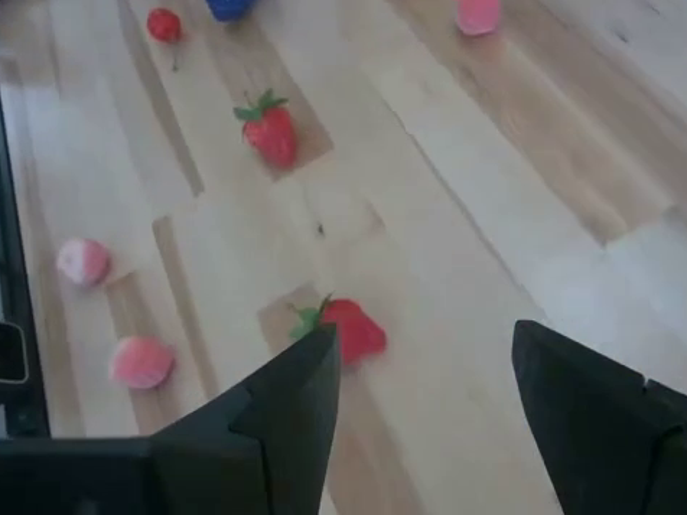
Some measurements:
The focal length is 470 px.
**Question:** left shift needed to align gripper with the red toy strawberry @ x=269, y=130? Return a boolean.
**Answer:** true

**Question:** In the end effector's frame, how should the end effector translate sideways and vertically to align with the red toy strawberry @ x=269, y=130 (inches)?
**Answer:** left by 3.3 inches, up by 1.1 inches

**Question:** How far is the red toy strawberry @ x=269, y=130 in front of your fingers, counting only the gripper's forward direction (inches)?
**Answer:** about 8.0 inches

